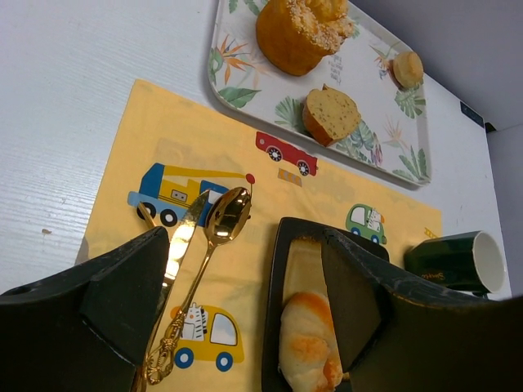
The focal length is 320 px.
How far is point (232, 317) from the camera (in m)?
0.336
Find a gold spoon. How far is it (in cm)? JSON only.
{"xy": [227, 216], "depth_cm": 33.4}
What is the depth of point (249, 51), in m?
0.432
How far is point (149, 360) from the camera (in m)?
0.287
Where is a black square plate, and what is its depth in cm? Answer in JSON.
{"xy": [292, 229], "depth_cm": 37.5}
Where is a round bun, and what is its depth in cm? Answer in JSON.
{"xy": [298, 32], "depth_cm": 38.9}
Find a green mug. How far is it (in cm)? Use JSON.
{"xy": [460, 261], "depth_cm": 42.5}
